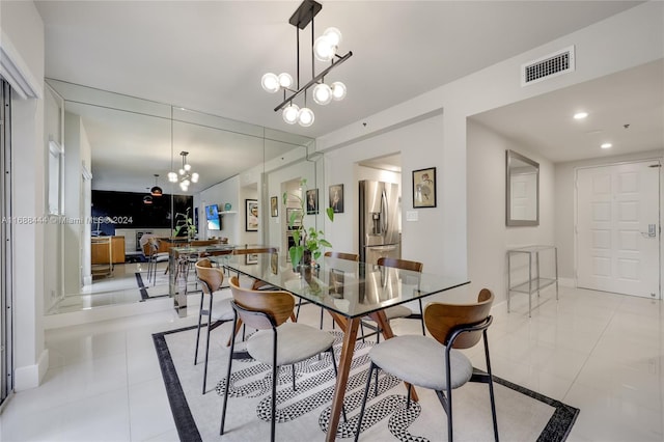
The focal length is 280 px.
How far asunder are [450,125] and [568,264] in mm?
3847

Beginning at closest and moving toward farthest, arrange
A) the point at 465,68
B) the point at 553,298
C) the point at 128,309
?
the point at 465,68 < the point at 128,309 < the point at 553,298

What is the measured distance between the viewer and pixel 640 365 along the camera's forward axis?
2203 millimetres

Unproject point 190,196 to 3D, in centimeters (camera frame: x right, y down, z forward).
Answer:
(-206, -35, 405)

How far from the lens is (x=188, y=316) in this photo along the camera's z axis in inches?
130

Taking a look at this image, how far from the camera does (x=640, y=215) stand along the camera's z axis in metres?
4.19

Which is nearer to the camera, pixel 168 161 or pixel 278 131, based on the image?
pixel 168 161

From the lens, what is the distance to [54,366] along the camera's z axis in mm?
2188

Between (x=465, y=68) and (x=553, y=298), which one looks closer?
(x=465, y=68)

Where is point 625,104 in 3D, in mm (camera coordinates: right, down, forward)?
(2760, -1099, 2629)

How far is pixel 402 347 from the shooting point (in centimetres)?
146

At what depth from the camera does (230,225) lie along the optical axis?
4562mm

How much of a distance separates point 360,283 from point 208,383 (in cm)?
128

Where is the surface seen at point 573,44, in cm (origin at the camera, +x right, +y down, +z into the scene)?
(195, -143, 226)

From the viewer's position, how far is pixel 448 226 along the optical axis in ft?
10.3

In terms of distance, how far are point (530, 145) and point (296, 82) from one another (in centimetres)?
341

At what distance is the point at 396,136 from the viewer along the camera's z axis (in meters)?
3.96

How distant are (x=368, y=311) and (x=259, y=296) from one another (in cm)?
53

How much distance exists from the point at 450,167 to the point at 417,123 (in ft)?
2.97

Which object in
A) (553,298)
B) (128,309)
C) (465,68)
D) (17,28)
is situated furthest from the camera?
(553,298)

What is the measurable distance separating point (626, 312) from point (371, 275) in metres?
3.65

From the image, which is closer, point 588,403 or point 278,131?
point 588,403

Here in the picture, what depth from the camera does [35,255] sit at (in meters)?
1.93
